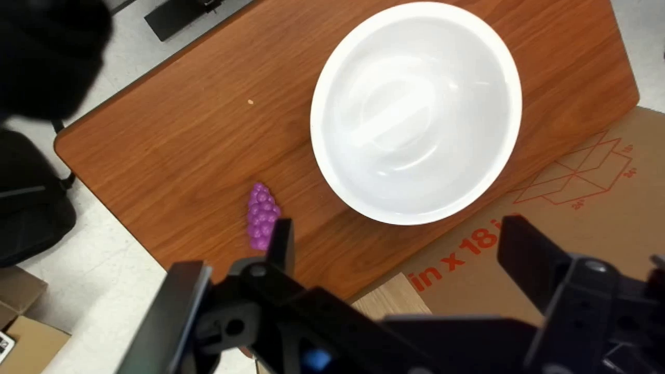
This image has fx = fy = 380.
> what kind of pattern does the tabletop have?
brown wood grain
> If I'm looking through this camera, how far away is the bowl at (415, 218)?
38.2 cm
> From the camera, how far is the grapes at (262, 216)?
39.7 cm
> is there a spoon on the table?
no, there's no spoon
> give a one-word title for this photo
robotics
